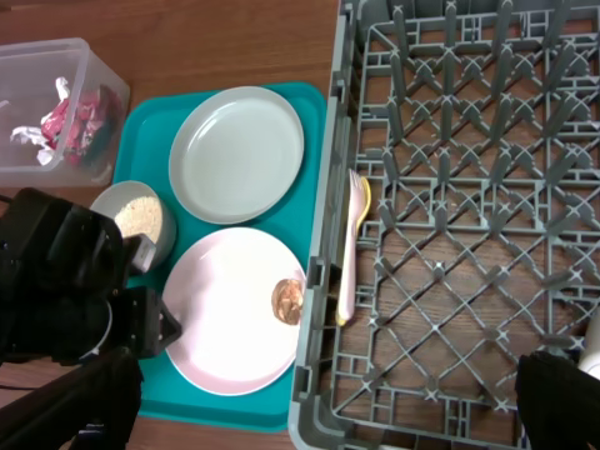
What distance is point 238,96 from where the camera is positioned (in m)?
0.546

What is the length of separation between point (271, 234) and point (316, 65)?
23.4 cm

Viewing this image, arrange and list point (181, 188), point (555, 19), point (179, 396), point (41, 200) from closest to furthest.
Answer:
point (41, 200)
point (555, 19)
point (179, 396)
point (181, 188)

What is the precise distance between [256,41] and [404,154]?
28.2cm

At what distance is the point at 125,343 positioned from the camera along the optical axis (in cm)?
39.0

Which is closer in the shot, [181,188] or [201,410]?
[201,410]

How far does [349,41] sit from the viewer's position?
1.411 feet

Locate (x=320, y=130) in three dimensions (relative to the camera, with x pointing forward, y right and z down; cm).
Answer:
(50.2, 2.6, -11.7)

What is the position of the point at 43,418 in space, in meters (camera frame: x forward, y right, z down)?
(0.068, -0.041, 0.031)

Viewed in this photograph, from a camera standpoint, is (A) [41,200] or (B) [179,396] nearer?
(A) [41,200]

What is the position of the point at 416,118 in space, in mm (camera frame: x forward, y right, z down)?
(454, 134, -122)

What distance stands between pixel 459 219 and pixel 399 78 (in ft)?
0.549

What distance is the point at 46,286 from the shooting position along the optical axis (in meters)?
0.315

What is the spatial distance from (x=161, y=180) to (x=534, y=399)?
0.548m

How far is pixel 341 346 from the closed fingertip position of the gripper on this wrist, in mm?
346

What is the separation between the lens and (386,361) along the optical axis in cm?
41.1

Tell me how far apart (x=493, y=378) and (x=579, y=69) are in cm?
33.0

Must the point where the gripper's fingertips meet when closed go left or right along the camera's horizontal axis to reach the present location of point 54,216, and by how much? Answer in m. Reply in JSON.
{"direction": "left", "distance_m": 0.187}

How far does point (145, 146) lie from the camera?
592mm

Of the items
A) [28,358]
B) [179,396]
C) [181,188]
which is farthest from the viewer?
[181,188]

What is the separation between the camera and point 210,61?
1.962 feet

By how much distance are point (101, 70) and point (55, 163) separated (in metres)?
0.155

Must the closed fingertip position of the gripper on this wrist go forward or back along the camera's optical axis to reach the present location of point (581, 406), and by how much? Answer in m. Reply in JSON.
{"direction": "back", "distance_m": 0.026}

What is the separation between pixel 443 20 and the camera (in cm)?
46.5

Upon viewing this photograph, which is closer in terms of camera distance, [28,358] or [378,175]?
[28,358]

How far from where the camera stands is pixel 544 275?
1.238ft

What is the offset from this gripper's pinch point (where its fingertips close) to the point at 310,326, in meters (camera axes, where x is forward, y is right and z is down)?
(0.261, 0.003, 0.055)
